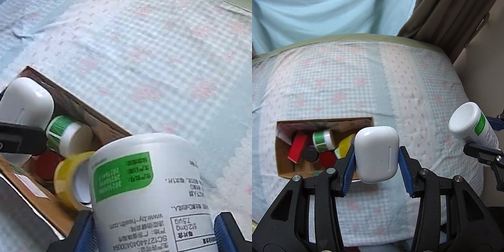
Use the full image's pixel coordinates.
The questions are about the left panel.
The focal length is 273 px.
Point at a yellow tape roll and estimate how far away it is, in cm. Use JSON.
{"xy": [69, 178], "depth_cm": 37.2}
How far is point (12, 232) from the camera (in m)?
0.439
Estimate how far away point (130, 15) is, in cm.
63.7
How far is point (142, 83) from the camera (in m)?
0.535
